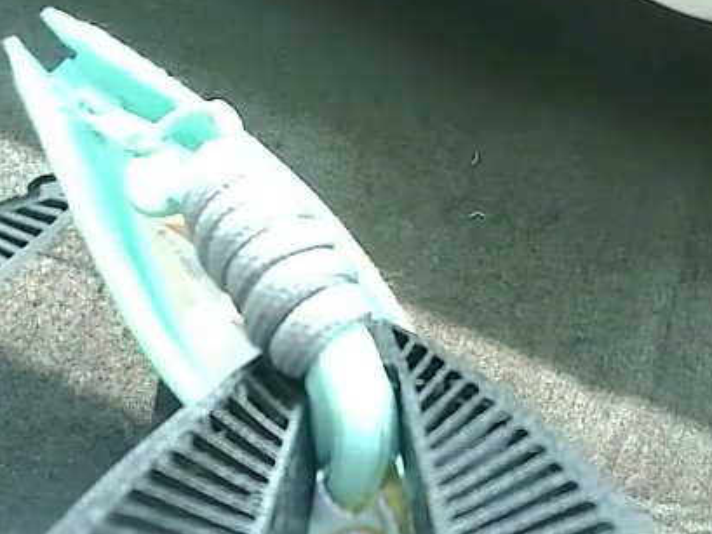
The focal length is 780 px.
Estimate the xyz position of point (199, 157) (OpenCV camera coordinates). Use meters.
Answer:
(-0.024, -0.017, 0.125)

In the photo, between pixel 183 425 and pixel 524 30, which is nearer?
pixel 183 425

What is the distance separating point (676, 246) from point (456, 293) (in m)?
0.119

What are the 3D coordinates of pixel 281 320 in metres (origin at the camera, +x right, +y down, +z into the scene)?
(-0.011, 0.008, 0.117)

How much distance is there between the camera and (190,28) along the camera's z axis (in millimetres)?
424

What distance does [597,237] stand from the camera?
1.281 ft

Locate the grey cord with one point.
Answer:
(265, 254)

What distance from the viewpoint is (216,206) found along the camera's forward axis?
12.0 centimetres

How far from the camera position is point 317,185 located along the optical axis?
0.391m

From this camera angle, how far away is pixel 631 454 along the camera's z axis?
349 millimetres

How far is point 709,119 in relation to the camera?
1.394 feet

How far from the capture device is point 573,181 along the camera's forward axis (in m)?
0.403

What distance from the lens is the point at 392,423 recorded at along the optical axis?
0.117m

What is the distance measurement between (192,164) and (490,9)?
36.3 centimetres

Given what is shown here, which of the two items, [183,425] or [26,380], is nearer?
[183,425]

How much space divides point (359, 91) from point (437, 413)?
0.327 metres
